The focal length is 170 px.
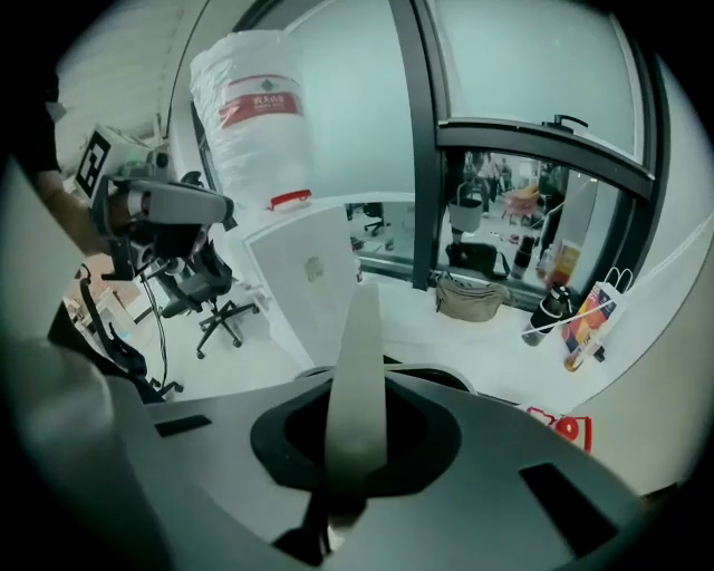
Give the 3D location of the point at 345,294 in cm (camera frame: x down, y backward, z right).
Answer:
(3.1, -55.2, -4.9)

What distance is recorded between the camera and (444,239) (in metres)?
0.84

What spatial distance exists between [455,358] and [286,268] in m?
0.64

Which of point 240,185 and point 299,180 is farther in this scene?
point 299,180

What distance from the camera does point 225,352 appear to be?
3.679 ft

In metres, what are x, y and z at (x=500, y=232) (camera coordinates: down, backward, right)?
(-0.268, -0.684, 0.708)

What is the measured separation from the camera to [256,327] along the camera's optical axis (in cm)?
129.3

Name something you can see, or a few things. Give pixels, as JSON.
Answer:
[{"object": "thin grey handle", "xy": [360, 367]}]

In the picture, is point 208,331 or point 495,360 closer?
point 495,360

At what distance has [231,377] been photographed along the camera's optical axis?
0.95 metres

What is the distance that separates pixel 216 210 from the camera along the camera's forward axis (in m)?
0.12

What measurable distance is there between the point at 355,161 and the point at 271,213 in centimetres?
56.5

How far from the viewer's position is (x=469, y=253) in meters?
0.82

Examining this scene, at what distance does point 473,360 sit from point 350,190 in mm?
951

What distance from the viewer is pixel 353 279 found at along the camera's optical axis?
0.56 m

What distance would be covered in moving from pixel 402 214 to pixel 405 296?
19.65 inches

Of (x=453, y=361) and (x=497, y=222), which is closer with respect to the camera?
(x=453, y=361)

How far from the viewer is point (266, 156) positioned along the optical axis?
27.7cm
